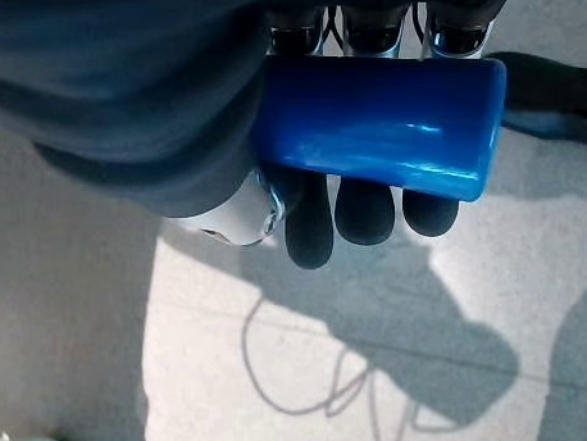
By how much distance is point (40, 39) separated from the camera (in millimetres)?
51

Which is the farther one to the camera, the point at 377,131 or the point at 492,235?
the point at 492,235

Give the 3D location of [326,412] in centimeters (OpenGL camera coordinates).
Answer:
(4.1, -23.6, -49.8)

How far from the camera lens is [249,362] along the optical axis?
0.511 meters

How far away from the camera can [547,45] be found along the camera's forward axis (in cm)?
46.6

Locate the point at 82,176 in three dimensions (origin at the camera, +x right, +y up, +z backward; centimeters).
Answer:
(-3.9, 0.8, -7.8)

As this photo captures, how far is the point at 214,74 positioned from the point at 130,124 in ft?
0.053

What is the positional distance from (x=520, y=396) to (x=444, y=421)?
0.313 ft

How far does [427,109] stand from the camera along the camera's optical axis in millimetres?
84

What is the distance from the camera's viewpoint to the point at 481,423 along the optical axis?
0.472 meters

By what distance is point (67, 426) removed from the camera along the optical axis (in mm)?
550

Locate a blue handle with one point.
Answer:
[380, 131]

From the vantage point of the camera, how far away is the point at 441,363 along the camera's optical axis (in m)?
0.473

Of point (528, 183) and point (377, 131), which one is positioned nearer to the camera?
point (377, 131)

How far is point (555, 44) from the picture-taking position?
1.527 ft

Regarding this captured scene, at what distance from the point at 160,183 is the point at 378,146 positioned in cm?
4.5

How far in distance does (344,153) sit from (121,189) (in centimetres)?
4.6

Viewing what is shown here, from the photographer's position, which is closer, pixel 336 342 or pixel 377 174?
pixel 377 174
